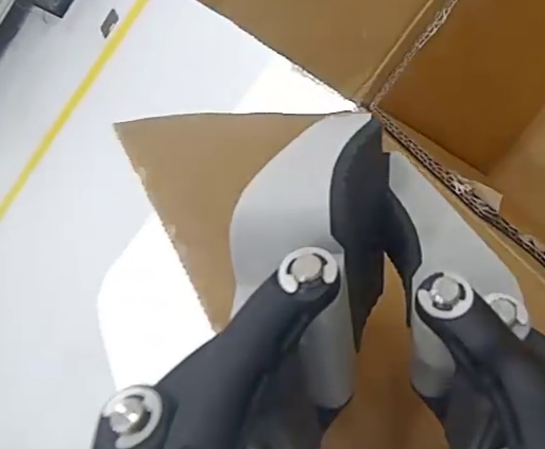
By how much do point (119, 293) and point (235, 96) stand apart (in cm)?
107.3

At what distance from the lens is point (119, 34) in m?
2.28

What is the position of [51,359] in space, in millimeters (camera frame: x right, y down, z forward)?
(-780, 477, 2064)

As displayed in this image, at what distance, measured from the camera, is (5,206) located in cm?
267.4

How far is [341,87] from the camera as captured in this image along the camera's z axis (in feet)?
0.86

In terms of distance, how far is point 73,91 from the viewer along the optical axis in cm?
245.4

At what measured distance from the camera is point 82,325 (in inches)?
77.72

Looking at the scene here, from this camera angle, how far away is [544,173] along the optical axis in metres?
0.33

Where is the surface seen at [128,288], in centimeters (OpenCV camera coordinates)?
(-17.3, 7.6, 68.1)

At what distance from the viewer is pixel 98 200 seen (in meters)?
2.09

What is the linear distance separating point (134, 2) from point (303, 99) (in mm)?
2026

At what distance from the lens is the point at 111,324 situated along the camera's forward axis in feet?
2.27

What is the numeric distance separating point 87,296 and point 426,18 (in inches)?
75.48

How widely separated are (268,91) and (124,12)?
6.609ft

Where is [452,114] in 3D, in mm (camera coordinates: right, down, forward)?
(112, -69, 302)

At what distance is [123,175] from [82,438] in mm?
877

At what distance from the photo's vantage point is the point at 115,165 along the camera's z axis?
81.16 inches
